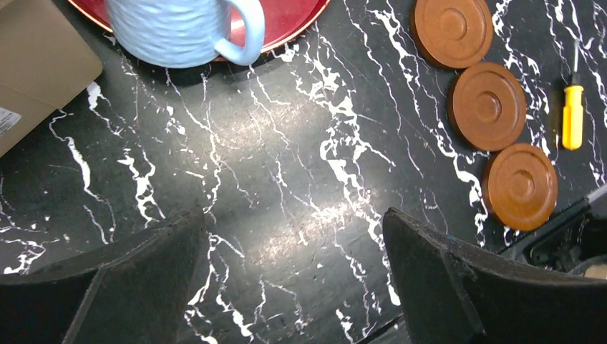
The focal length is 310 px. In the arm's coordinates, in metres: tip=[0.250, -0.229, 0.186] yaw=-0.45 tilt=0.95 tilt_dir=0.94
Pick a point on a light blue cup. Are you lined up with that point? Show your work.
Light blue cup: pixel (171, 31)
Going straight down, the gripper lands at: (253, 200)
Offset right in the image: about -0.071 m
Offset up in the image: about 0.129 m
Image right, in the arm's axes = (cos(yaw), sin(yaw)) = (cos(-0.45), sin(-0.45)) = (0.900, -0.435)
Image up, in the arm's axes = (-sin(yaw), cos(yaw)) = (0.435, 0.900)
Move = offset right * image right + offset up * image up = -0.071 * (0.900, -0.435) + 0.129 * (0.435, 0.900) = (-0.008, 0.147) m
New position = tip + move = (0.250, -0.229) + (-0.008, 0.147) = (0.242, -0.082) m
Length of the move = sqrt((-0.008)^2 + 0.147^2) = 0.147 m
Lined up (within 0.02 m)? 0.147 >= 0.02, so no
